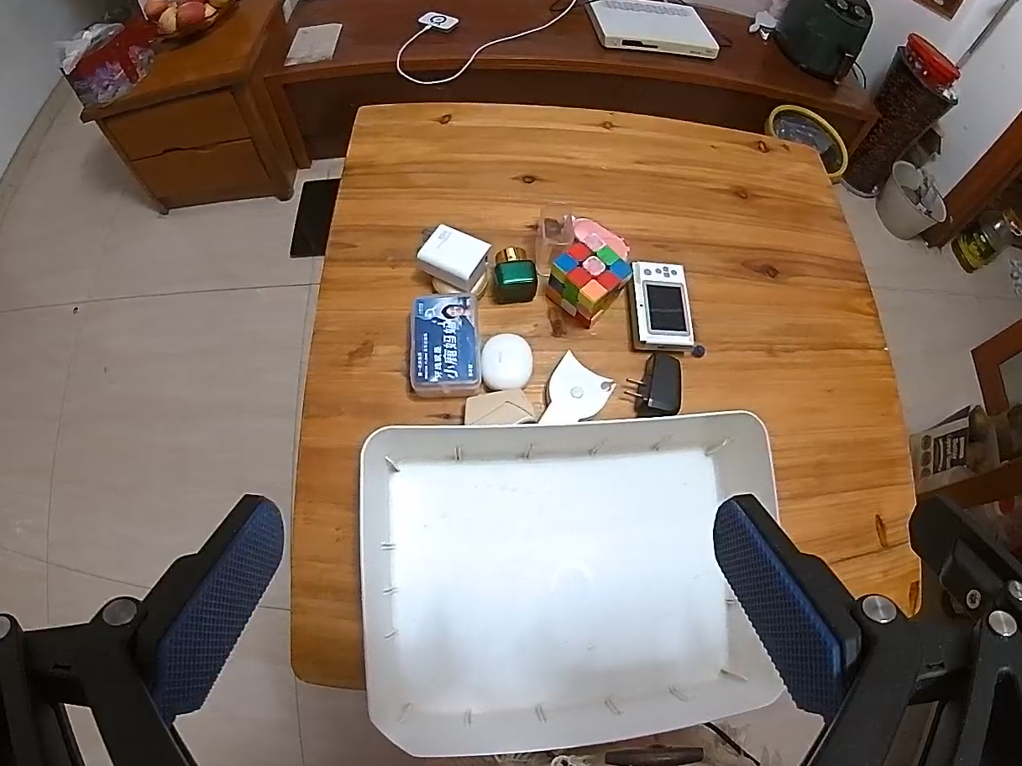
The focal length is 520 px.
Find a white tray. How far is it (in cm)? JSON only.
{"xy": [545, 596], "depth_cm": 38.8}
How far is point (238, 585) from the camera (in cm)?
8.9
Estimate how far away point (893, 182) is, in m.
1.298
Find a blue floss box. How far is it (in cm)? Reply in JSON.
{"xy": [442, 349], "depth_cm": 43.3}
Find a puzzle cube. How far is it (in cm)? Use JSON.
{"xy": [592, 270], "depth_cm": 44.5}
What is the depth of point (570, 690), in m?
0.357
